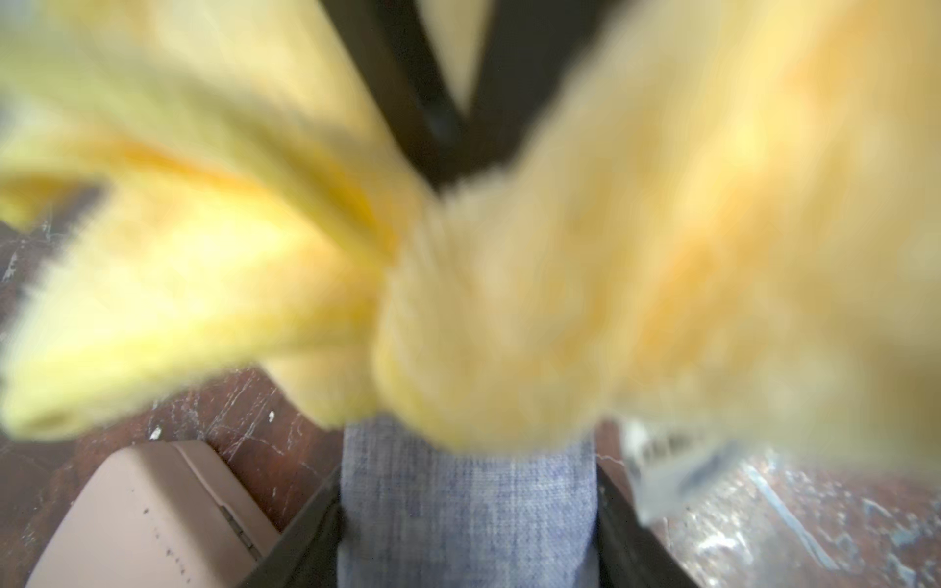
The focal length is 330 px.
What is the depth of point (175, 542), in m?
0.100
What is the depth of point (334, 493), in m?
0.085
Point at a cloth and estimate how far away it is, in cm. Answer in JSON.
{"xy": [517, 529], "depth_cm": 7.0}
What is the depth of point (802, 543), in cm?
8.2
